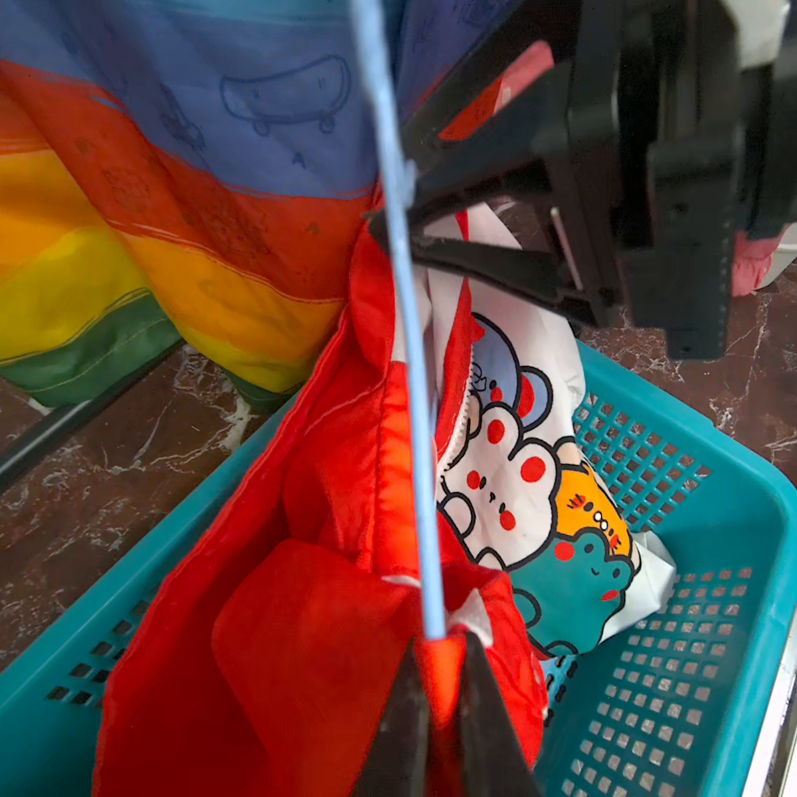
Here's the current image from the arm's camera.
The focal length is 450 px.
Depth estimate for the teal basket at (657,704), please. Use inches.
About 9.0 inches.
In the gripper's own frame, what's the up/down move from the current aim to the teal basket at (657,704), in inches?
5.8 inches down.
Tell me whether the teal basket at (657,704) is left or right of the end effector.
Right.
